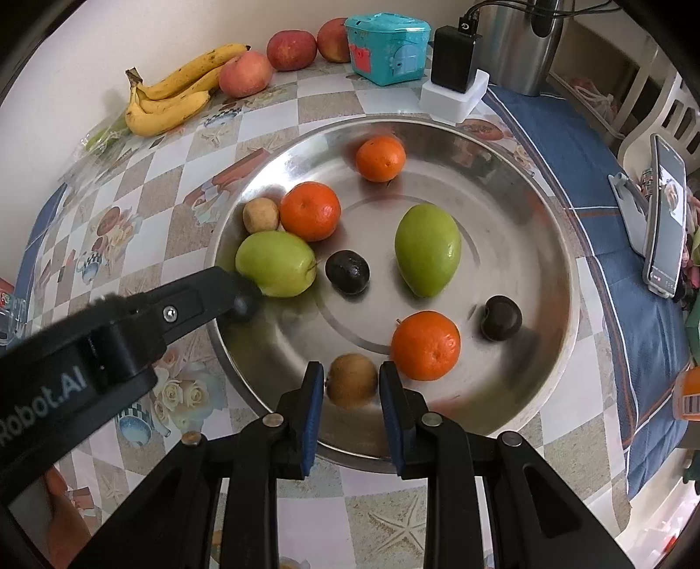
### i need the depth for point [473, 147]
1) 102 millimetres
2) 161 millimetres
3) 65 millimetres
2

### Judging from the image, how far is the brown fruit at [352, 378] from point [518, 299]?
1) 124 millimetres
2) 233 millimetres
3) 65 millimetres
1

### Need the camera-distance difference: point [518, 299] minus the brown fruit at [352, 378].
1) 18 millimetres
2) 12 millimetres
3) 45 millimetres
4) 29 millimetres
3

